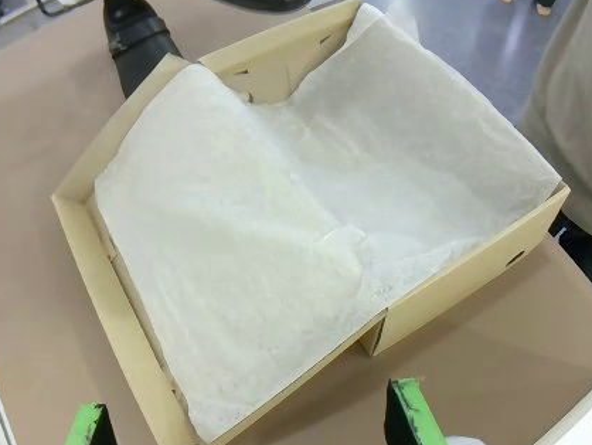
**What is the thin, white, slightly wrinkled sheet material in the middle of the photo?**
It looks like tissue or packing paper.

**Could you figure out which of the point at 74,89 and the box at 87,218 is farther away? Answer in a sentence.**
As for the point at 74,89 and the box at 87,218, the farther away is the point at 74,89.

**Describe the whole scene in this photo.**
An open tan cardboard box lined with thin white paper sits on a brown tabletop. Two dark gripper fingers with bright green parts reach in from the bottom edge, and another black device is at the top left. A grey floor and part of a person in beige clothing can be seen in the background.

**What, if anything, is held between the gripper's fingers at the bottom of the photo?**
nothing

